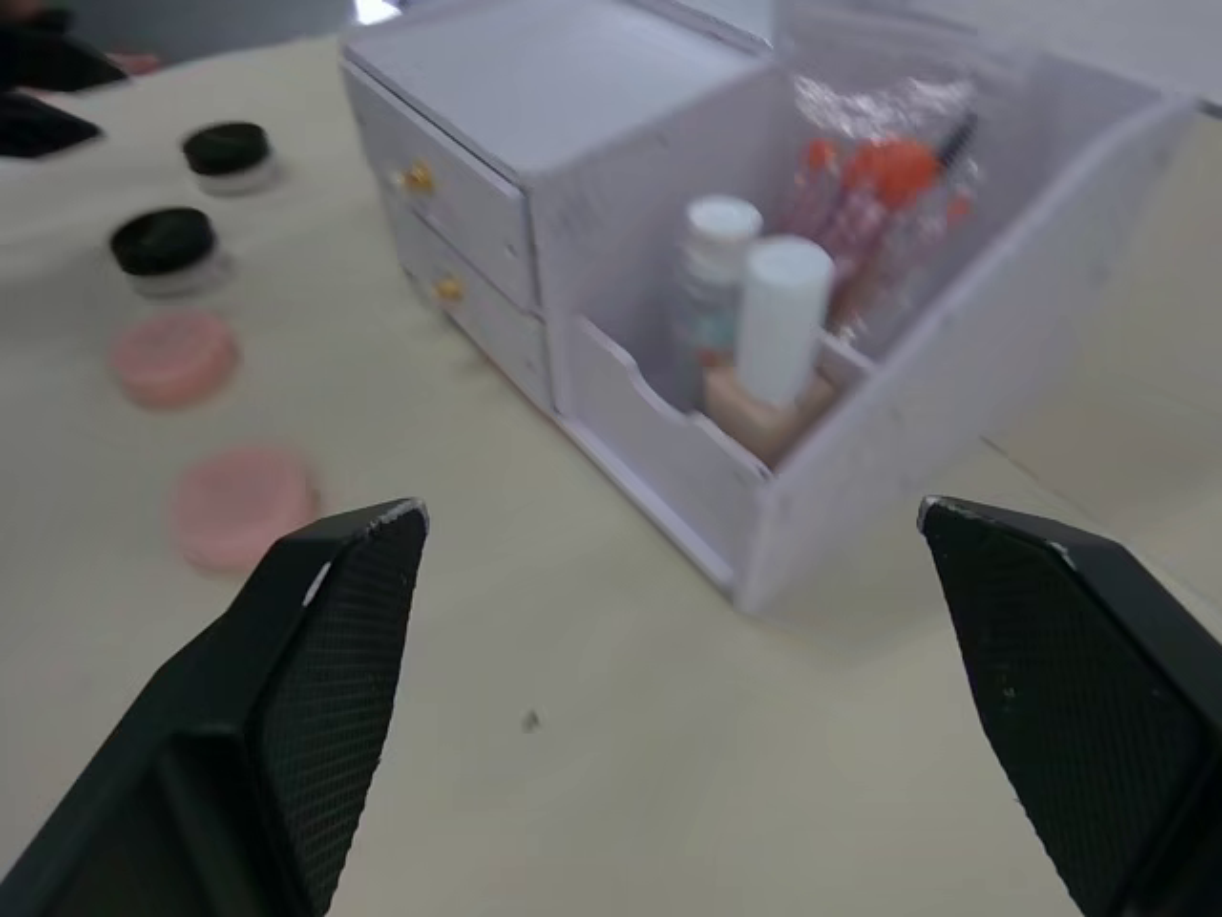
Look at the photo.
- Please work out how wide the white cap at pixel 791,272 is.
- ~1.0in
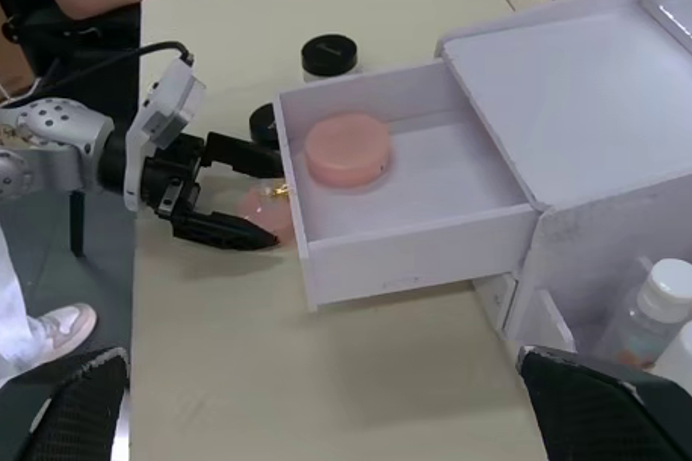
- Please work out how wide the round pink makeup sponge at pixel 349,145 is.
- ~2.0in
